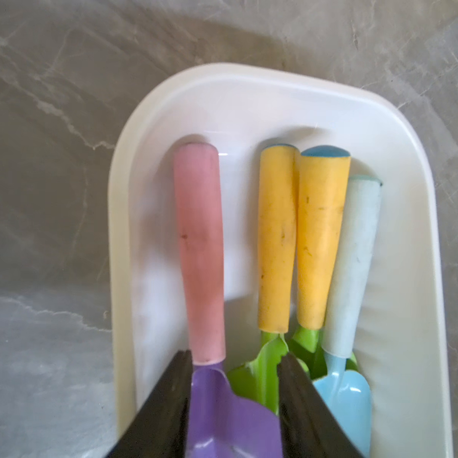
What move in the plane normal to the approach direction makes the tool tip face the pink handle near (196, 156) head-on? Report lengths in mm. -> left by 16 and up by 57
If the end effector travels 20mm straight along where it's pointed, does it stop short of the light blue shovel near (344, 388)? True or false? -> true
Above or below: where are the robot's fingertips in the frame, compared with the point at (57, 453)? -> above
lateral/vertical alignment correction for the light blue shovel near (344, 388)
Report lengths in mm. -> right by 73 and down by 73
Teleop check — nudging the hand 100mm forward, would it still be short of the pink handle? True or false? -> false
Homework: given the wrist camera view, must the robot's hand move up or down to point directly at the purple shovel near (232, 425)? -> down
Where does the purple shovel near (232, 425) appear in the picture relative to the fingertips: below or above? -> below
